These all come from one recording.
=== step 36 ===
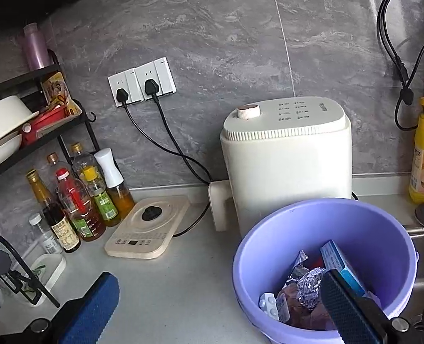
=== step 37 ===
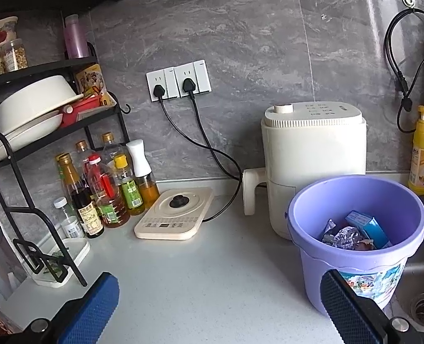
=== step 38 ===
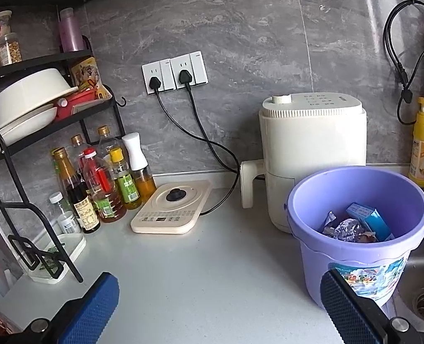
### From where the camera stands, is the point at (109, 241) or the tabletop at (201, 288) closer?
the tabletop at (201, 288)

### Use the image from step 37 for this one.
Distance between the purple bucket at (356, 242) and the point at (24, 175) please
~75.6 cm

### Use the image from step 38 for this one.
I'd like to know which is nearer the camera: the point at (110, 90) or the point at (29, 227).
the point at (29, 227)

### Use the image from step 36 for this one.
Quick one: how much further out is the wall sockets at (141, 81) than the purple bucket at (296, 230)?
~25.2 cm

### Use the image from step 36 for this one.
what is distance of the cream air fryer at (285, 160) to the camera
~32.6 cm

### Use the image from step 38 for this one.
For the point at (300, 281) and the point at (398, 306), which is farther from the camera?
the point at (300, 281)

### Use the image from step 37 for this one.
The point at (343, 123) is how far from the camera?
~37.9 cm

